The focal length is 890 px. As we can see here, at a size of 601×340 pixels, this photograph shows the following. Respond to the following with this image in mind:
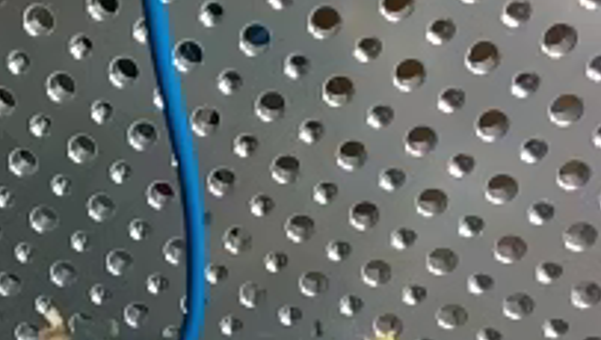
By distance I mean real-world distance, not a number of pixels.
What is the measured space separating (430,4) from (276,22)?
42mm

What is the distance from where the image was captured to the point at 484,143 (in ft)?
0.883

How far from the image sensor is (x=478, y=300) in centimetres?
28.7

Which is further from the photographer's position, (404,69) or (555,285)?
(555,285)

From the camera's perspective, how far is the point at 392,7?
258mm

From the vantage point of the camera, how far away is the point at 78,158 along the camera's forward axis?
27.4cm

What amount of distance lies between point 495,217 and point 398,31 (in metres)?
0.065

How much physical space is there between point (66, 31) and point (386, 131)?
0.322 feet

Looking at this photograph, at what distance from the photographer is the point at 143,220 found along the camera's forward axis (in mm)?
279

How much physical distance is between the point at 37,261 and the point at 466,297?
139 mm

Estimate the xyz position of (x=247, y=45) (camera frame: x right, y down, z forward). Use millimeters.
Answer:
(-16, -36, 262)

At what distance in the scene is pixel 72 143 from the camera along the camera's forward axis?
271 millimetres

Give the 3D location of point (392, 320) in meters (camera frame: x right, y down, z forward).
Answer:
(0.030, 0.050, 0.296)

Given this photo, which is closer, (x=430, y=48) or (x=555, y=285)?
(x=430, y=48)

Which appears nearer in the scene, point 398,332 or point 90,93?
point 90,93

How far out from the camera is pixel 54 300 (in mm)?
290

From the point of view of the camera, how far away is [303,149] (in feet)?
0.887

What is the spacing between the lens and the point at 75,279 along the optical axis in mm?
287

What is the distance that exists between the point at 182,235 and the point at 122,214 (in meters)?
0.020

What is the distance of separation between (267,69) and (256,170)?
31 millimetres

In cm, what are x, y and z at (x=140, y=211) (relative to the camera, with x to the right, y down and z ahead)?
(-5.0, 1.3, 27.8)
